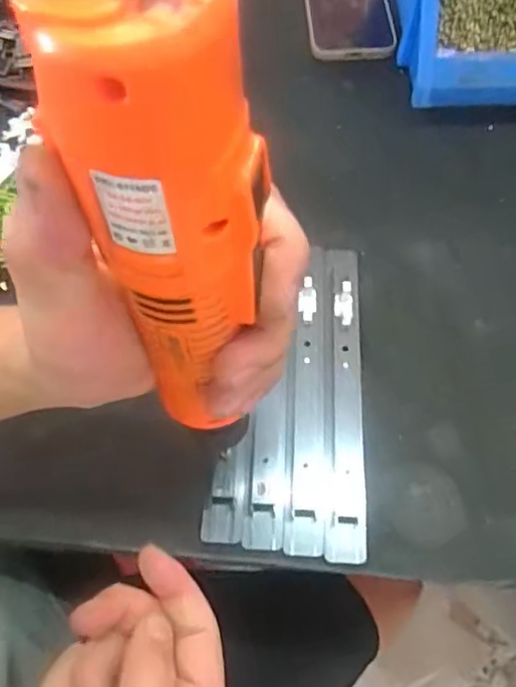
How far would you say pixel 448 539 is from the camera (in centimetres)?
34.5

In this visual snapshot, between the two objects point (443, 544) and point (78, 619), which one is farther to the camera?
point (443, 544)

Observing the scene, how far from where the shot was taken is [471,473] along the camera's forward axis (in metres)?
0.361

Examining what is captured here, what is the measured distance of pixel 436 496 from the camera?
355 mm

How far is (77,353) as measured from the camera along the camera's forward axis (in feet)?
0.630

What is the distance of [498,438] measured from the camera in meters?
0.371

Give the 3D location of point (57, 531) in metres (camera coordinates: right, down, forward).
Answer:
(-0.117, 0.109, 0.353)

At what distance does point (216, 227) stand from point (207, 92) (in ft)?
0.130

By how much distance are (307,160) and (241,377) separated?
1.132ft

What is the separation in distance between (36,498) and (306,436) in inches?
6.56

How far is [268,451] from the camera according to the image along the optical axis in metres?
0.354

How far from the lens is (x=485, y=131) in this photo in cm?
47.2

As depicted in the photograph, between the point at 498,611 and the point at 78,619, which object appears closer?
the point at 78,619

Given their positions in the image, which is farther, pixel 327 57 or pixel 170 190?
pixel 327 57

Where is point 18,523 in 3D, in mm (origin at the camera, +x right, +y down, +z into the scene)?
(-141, 104, 355)

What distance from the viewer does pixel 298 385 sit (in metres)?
0.368

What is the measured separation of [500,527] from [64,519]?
258 millimetres

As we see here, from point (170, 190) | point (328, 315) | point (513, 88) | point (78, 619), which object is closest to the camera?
point (170, 190)

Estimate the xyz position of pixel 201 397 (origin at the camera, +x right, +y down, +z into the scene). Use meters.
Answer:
(-0.022, 0.020, 0.227)

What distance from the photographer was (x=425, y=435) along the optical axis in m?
0.370

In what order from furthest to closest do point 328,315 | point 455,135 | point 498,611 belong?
point 498,611, point 455,135, point 328,315

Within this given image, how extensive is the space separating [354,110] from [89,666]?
43.9cm
